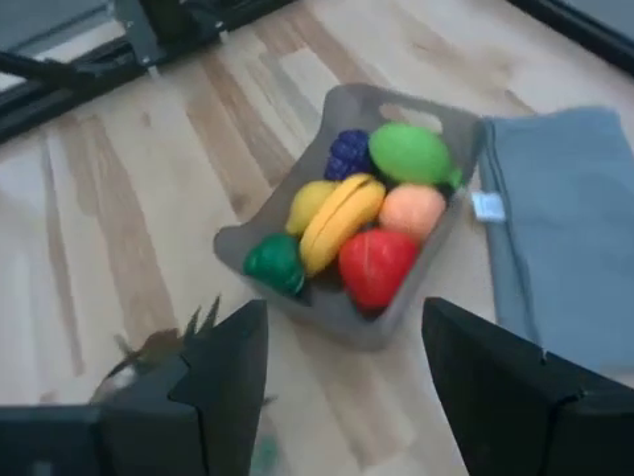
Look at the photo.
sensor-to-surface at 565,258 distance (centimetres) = 33
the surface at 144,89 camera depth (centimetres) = 56
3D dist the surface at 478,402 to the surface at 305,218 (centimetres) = 29
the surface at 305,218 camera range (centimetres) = 36
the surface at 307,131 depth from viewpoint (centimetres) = 47
